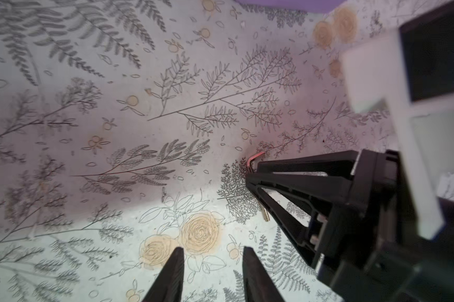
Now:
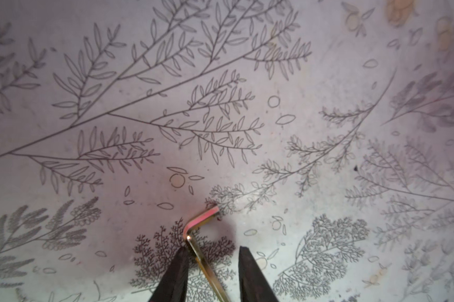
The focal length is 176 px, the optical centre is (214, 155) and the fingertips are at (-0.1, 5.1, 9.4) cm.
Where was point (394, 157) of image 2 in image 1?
[340, 137]
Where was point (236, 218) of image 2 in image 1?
[269, 160]
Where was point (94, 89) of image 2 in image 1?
[215, 87]
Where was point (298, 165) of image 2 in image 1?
[298, 135]
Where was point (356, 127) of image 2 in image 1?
[322, 120]
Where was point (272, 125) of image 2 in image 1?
[286, 114]
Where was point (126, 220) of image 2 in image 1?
[220, 153]
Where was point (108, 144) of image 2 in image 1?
[217, 113]
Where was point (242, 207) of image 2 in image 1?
[272, 154]
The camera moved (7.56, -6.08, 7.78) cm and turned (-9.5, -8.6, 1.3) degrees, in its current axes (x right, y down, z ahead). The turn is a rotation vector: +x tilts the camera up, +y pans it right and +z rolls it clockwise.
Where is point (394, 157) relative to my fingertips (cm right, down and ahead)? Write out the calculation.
In image 1: (340, 137)
Lens distortion: small
Without the rotation = (340, 137) rotated by (9.5, 8.6, -1.3) degrees = (390, 98)
Disparity in y = 98 - 157 = -59 px
Pixels from centre = 98 - 155 = -57 px
Depth = (focal length * move down - pixels from centre * move ahead) / disparity = (176 * (-6.08) - (-57) * 7.78) / (-59) = (-1070.08 - (-443.46)) / (-59) = -626.62 / (-59) = 10.6 cm
Right of the camera = (x - centre x) * depth / focal length = (394 - 214) * 10.6 / 176 = 10.8 cm
Down from the camera = (y - centre y) * depth / focal length = (157 - 155) * 10.6 / 176 = 0.1 cm
Offset = (right, down, depth) - fingertips = (10.8, 0.1, 10.6) - (-0.1, 5.1, 9.4) = (10.9, -5.0, 1.2) cm
Between the fingers? no
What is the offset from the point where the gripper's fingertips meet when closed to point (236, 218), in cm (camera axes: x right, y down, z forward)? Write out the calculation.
In image 1: (269, 160)
Lens distortion: small
Without the rotation = (269, 160) rotated by (9.5, 8.6, -1.3) degrees = (300, 128)
Disparity in y = 128 - 218 = -90 px
Pixels from centre = 128 - 155 = -27 px
Depth = (focal length * move down - pixels from centre * move ahead) / disparity = (176 * (-6.08) - (-27) * 7.78) / (-90) = (-1070.08 - (-210.06)) / (-90) = -860.02 / (-90) = 9.6 cm
Right of the camera ~ 1.2 cm
Down from the camera ~ 3.2 cm
Offset = (right, down, depth) - fingertips = (1.2, 3.2, 9.6) - (-0.1, 5.1, 9.4) = (1.3, -1.9, 0.2) cm
Between the fingers? maybe
